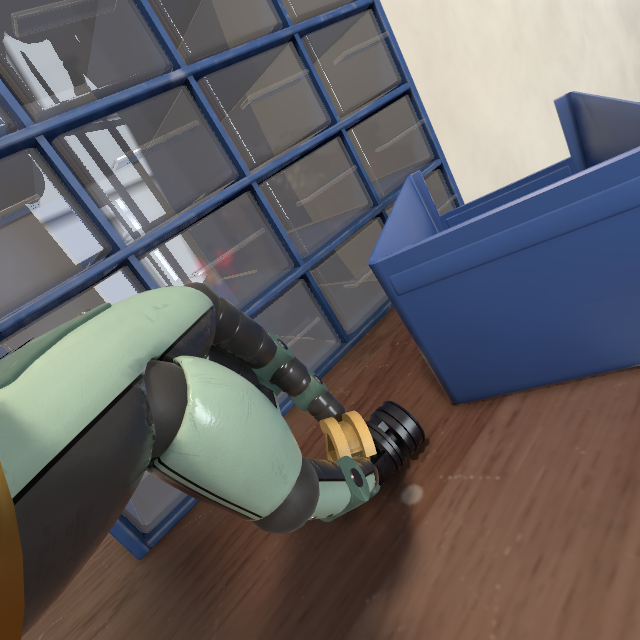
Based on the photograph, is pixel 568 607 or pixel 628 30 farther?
pixel 628 30

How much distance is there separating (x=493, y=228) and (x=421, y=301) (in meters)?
0.042

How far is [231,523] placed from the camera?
22.1 cm

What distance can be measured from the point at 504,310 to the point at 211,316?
12.5 centimetres

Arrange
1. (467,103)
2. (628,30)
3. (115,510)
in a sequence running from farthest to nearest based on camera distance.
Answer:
1. (628,30)
2. (467,103)
3. (115,510)

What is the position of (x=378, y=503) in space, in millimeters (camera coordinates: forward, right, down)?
(180, 26, 83)

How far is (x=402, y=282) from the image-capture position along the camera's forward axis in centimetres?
17.5

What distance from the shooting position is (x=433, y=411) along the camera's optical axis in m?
0.212

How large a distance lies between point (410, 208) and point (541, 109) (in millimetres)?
731

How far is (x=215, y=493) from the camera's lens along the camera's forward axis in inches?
3.13

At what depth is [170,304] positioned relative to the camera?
0.095 metres

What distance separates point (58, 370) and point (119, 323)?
19 mm

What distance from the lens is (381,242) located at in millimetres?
198

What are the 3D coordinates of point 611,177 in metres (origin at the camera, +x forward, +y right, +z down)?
(0.134, 0.098, -0.048)

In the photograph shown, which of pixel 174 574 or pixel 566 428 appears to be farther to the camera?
pixel 174 574

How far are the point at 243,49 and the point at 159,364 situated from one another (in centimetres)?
27.3

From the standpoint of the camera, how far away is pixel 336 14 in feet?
1.035

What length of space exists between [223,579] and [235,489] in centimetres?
14.4

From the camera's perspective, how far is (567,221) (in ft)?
0.475

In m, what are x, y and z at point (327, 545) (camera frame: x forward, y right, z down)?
(0.175, 0.003, 0.099)

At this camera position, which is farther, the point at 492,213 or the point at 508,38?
the point at 508,38

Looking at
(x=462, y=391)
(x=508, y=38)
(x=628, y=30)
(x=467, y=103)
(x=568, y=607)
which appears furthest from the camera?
(x=628, y=30)

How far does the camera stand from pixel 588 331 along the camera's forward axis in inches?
6.51
